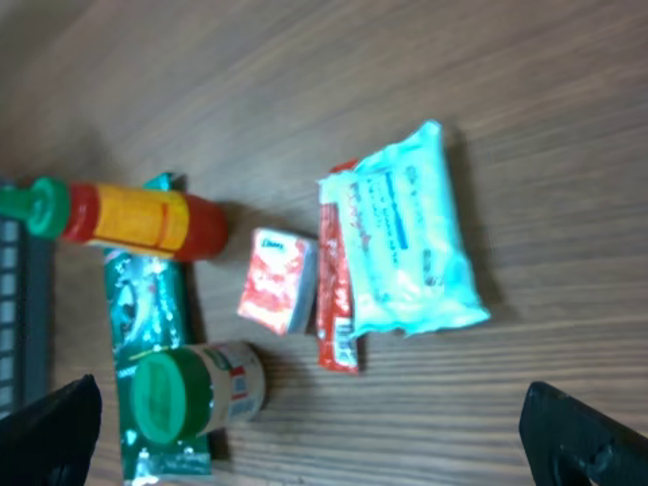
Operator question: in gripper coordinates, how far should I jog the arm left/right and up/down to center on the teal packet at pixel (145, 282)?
Left by 6.6 in; down by 5.8 in.
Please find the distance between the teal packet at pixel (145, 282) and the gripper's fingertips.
15.0 in.
